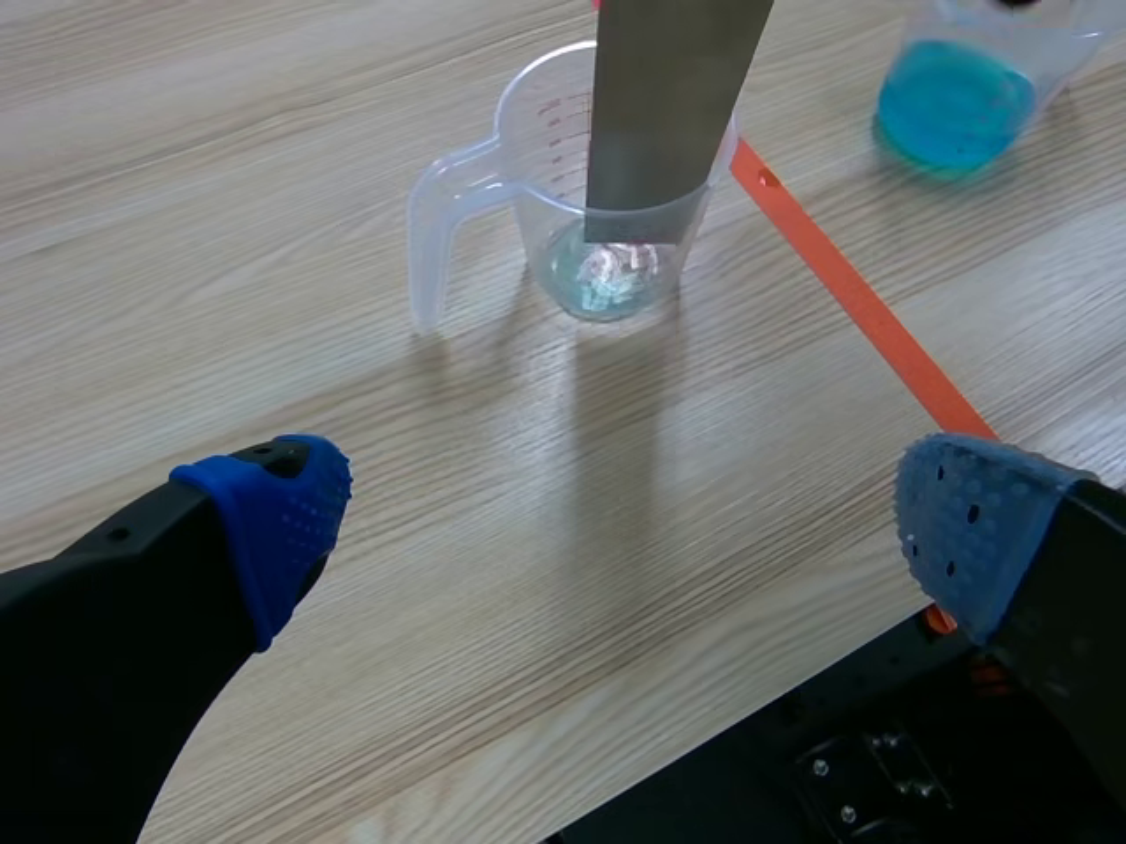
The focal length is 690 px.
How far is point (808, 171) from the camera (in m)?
0.37
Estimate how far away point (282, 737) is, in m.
0.25
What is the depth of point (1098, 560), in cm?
7.7
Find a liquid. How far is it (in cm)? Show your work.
Location: (956, 106)
Endpoints: (887, 81), (1018, 133)
Span in pixels = sqrt((1018 - 887)^2 + (133 - 81)^2) = 141 px
True span: about 7.1 cm
Depth = focal length * true span / span in pixels = 690 * 7.1 / 141 = 34.7 cm
